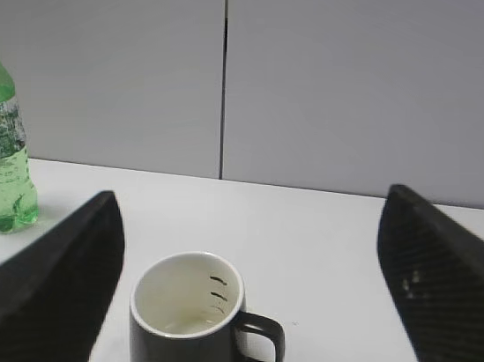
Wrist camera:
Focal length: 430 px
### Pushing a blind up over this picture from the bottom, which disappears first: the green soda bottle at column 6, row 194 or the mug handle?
the mug handle

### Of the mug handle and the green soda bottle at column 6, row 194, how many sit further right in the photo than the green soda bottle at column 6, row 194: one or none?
one

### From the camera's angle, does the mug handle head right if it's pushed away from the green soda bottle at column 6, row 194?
yes

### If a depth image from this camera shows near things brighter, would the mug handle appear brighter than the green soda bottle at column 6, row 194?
yes

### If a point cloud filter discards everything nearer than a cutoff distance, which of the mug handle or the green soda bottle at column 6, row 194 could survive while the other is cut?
the green soda bottle

